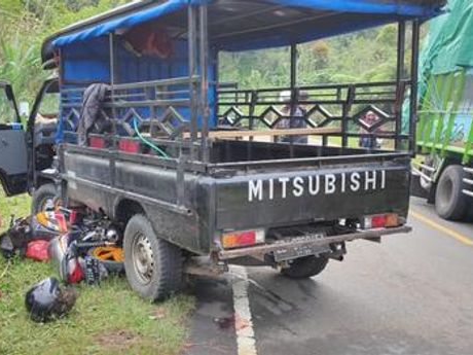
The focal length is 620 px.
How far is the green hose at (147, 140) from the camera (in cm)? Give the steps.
Edges: (132, 118), (167, 157)
Real size ≈ 41.7 cm
Apparent size = √((167 - 132)² + (157 - 118)²) = 52 px
Depth = focal length · real size / apparent size = 620 · 41.7 / 52 = 497.2 cm
